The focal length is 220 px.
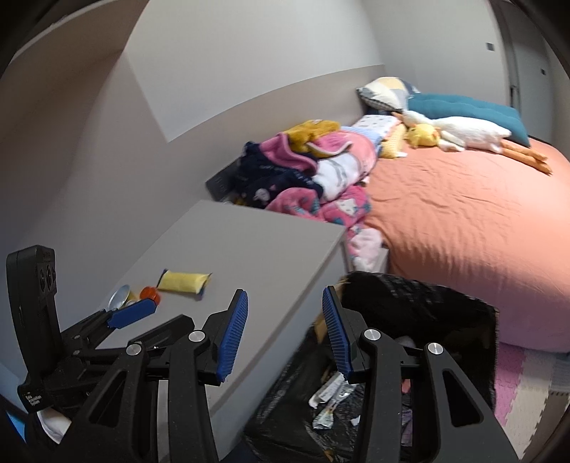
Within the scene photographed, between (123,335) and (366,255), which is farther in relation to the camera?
(366,255)

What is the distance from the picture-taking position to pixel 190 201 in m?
0.638

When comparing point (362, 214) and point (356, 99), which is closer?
point (362, 214)

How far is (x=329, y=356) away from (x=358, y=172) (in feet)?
2.185

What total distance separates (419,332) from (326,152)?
0.634 metres

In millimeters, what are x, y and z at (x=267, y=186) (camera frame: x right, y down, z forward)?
(-53, -151, 611)

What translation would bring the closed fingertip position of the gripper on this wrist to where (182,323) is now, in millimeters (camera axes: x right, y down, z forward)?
(-76, 24, 8)

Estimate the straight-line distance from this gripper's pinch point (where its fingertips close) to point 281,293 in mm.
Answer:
182

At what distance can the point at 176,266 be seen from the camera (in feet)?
1.452

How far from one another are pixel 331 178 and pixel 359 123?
2.905 feet

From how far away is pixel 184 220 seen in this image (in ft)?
1.946

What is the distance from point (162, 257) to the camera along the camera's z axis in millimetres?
492

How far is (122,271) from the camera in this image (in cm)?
50.1

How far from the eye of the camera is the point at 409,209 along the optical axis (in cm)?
71.6

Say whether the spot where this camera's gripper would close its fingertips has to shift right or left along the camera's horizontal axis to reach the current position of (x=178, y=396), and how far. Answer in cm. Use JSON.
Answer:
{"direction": "left", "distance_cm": 3.4}

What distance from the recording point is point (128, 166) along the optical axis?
0.455m

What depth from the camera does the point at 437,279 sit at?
0.601 metres

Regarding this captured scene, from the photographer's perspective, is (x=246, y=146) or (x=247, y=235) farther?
(x=246, y=146)

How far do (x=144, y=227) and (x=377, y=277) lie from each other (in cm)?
60.8

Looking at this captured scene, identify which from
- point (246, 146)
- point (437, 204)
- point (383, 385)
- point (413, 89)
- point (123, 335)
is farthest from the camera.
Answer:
point (413, 89)

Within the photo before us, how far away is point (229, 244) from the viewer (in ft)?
1.423

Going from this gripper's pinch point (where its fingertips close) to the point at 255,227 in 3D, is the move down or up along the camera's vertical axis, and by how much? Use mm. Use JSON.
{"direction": "up", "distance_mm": 61}

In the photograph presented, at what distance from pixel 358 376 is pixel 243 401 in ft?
0.905

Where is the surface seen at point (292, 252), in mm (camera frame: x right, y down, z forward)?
(10, 21, 359)

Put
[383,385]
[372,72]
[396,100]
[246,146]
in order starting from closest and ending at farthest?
[383,385] < [246,146] < [396,100] < [372,72]

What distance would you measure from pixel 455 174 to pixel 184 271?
1.128m

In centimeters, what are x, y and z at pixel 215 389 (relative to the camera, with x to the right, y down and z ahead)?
(-9.0, 19.0, 22.0)
